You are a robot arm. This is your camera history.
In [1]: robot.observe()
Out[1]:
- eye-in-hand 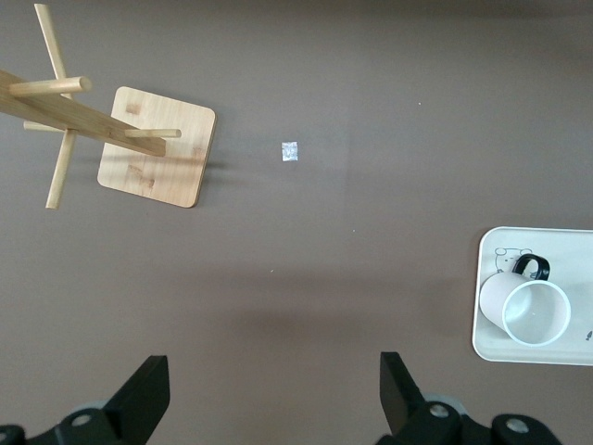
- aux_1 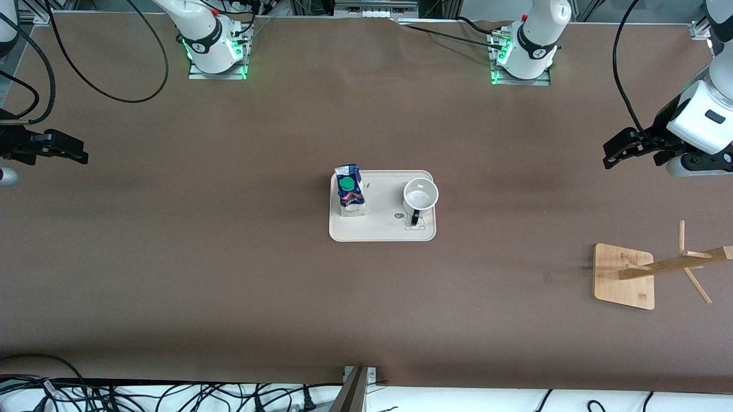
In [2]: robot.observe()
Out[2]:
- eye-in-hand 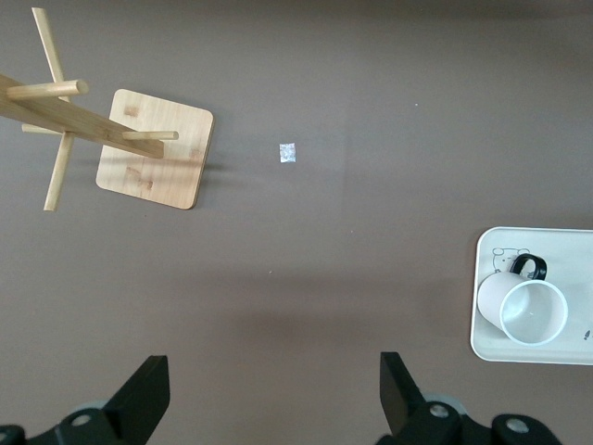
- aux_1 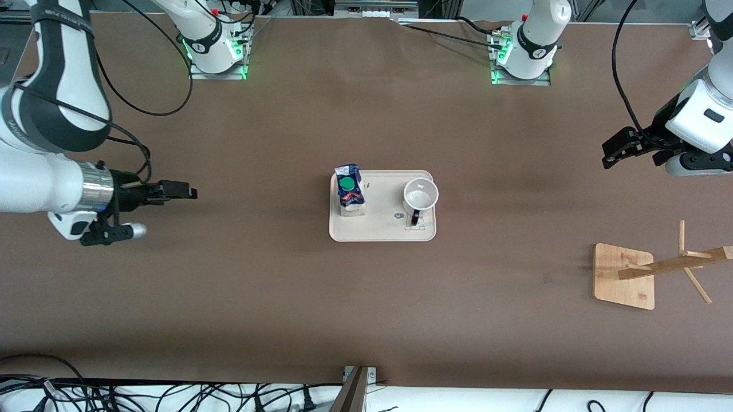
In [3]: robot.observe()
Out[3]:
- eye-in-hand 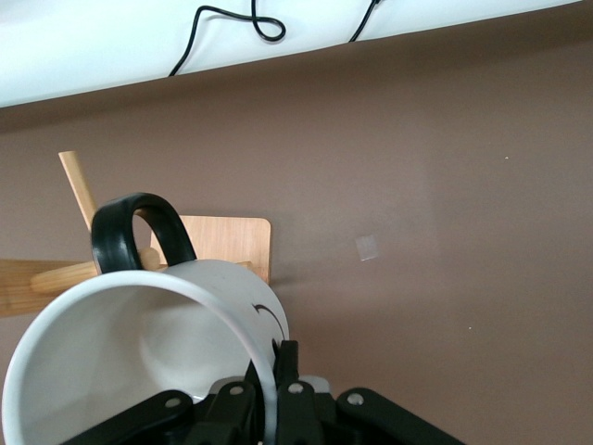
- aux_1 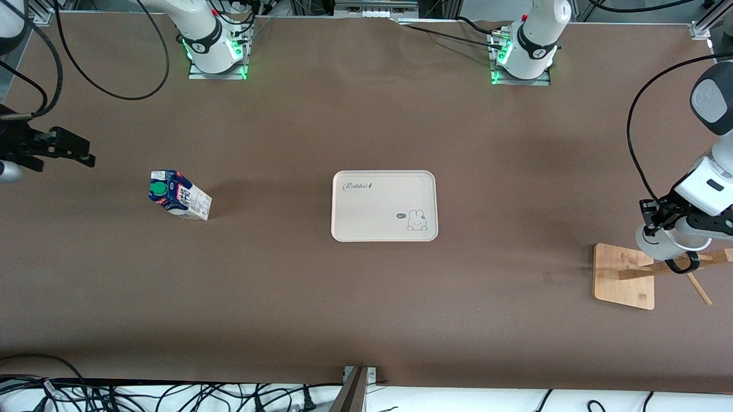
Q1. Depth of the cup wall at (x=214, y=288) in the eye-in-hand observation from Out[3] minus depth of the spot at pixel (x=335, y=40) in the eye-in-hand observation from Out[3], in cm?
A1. -37.8 cm

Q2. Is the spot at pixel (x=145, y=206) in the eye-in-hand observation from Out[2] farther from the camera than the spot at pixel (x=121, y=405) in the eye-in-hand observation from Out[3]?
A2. yep

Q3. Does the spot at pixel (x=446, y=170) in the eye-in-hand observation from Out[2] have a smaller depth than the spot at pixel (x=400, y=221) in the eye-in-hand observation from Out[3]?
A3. nope

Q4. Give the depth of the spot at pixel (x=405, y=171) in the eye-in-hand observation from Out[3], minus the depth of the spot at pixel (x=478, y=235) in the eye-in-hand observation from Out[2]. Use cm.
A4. -10.4 cm

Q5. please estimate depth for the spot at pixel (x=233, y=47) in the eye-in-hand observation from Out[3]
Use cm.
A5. 51.5 cm

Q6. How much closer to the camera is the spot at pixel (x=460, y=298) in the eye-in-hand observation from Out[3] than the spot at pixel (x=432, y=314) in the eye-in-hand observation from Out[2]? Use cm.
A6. 13.5 cm

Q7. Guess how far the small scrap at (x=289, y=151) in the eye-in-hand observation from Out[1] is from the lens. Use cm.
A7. 56.8 cm

